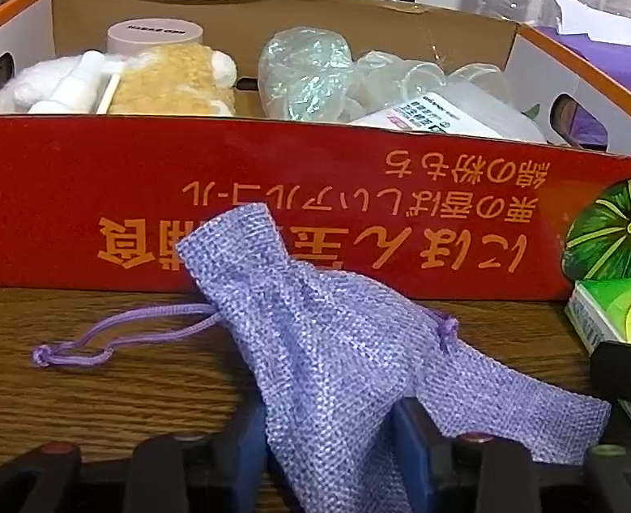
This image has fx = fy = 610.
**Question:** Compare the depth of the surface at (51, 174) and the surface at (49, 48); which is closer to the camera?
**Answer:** the surface at (51, 174)

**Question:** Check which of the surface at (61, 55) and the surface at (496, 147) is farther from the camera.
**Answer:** the surface at (61, 55)

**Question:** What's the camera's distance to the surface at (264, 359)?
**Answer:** 14.8 cm

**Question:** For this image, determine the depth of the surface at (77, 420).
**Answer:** 16.1 cm

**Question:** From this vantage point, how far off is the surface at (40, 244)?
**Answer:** 19.2 cm

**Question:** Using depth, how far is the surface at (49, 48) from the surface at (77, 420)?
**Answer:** 27.9 cm

